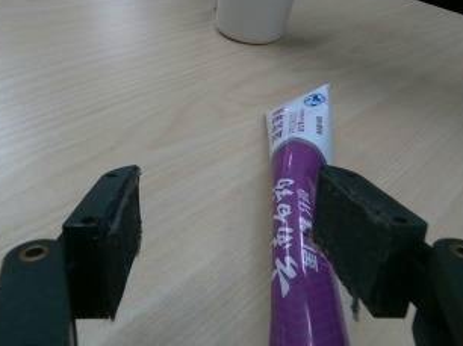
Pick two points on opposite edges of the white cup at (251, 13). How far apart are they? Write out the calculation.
True size ≈ 6.6 cm
Endpoints: (217, 13), (288, 13)
Size in pixels = 288 - 217 = 71 px
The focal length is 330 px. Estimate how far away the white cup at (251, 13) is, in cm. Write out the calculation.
Distance from the camera = focal length × true size / size in pixels = 330 × 6.6 / 71 = 30.7 cm
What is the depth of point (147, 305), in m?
0.130
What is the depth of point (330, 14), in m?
0.403
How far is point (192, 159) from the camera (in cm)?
19.2
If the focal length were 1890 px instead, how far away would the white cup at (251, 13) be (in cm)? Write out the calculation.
Distance from the camera = focal length × true size / size in pixels = 1890 × 6.6 / 71 = 175.7 cm
